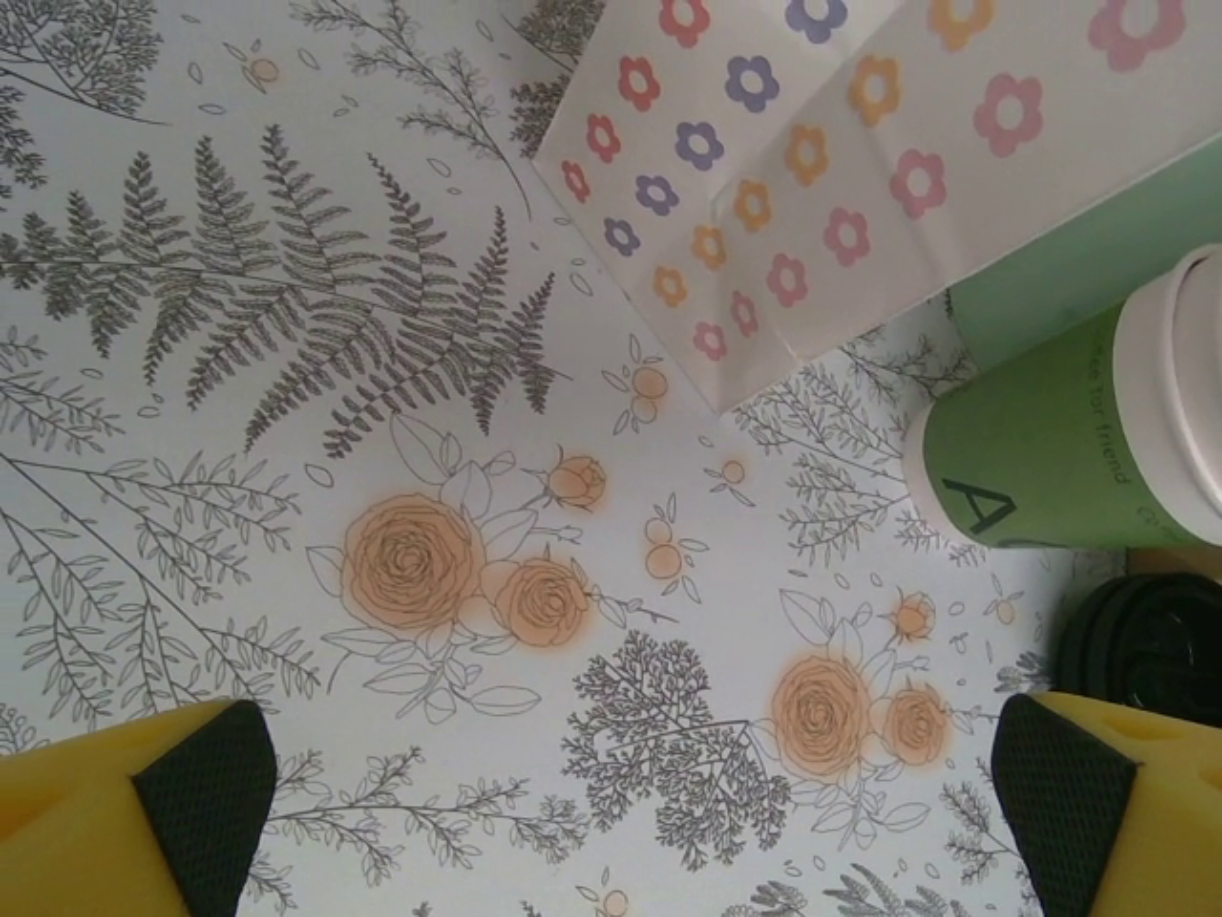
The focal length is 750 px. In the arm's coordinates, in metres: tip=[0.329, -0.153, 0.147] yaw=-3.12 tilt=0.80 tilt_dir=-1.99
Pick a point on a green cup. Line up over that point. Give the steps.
Green cup: at (1079, 444)
Going straight down, the gripper lands at: (442, 689)
Gap right in the picture ≈ 0.166 m
Gap up in the picture ≈ 0.066 m
Picture right, in the arm's axes = (cos(yaw), sin(yaw)) = (cos(-3.12), sin(-3.12)) = (-1.000, -0.022)
Picture up, in the arm's axes = (-sin(yaw), cos(yaw)) = (0.022, -1.000)
Move = gap right × picture right + gap up × picture up = 0.166 × (-1.000, -0.022) + 0.066 × (0.022, -1.000) = (-0.165, -0.070) m
Goal = tip + move = (0.329, -0.153) + (-0.165, -0.070) = (0.164, -0.223) m
Length of the move = √((-0.165)² + (-0.070)²) = 0.179 m
Already lined up (within 0.02 m)? 0.179 ≥ 0.02, so no
